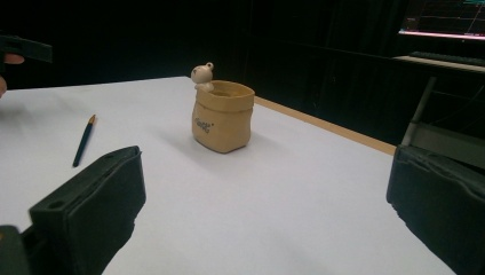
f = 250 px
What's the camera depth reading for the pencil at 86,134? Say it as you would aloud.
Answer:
Thirty-three centimetres
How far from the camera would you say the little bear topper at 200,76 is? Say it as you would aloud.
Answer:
Thirty-one centimetres
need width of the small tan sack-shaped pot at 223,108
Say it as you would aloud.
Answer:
Eight centimetres
